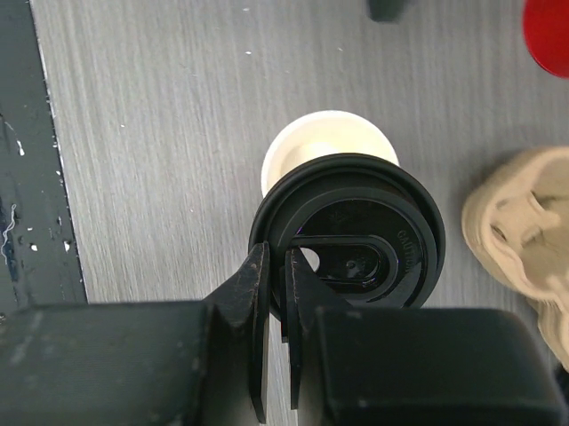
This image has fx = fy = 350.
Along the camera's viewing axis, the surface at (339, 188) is 5.3 inches out.
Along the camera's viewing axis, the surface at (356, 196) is 5.3 inches out.
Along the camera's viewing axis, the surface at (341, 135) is 8.9 inches out.
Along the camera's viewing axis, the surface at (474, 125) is 12.2 inches out.
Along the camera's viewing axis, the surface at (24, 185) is 11.9 inches out.
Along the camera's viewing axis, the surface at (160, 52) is 11.5 inches out.
